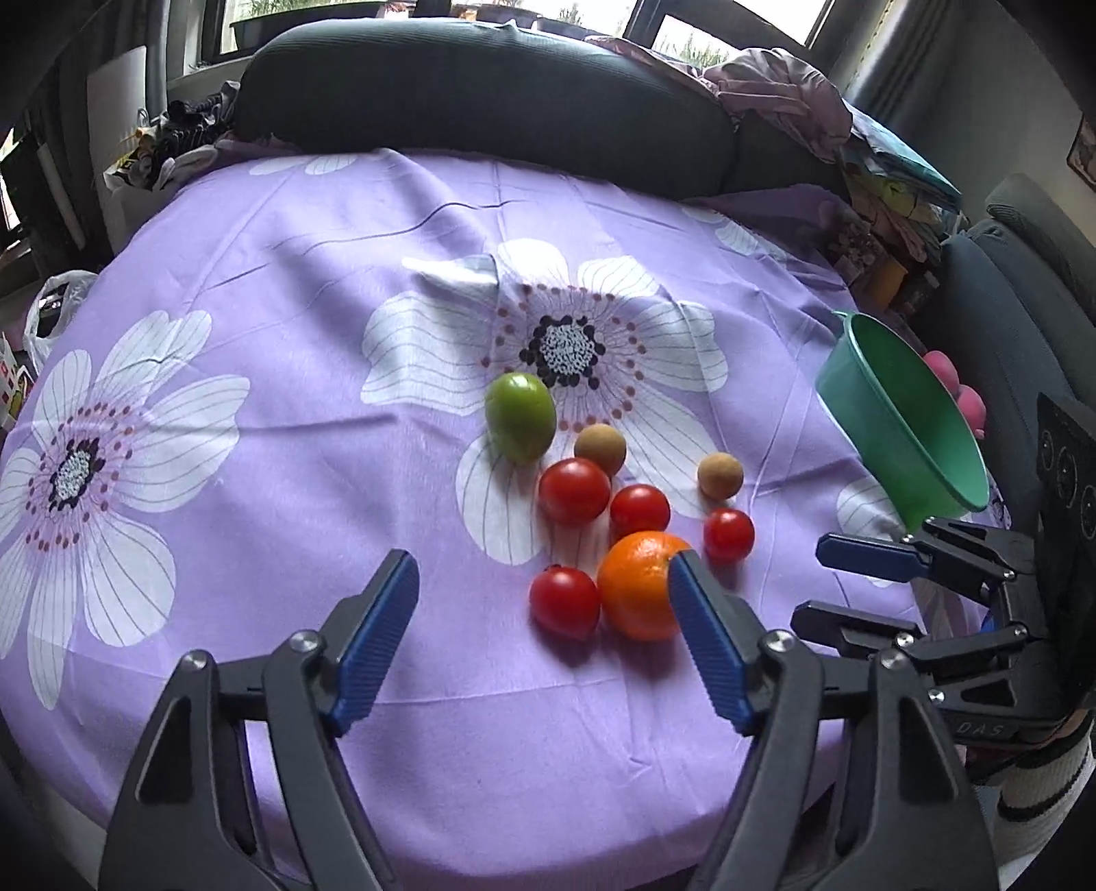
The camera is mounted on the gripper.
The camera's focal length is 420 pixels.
Tell me if the green fruit at (x=520, y=417) is wider than 2 centimetres. Reply YES or NO.
YES
How far off is the green fruit at (x=520, y=417) from the dark sofa cushion at (x=479, y=90)? In cm, please. Digits only.
49.8
What's the depth to the green fruit at (x=520, y=417)? In cm, please. Digits only.
18.9
i need the depth for the green bowl at (x=903, y=425)
In cm, please. Digits only.
19.5
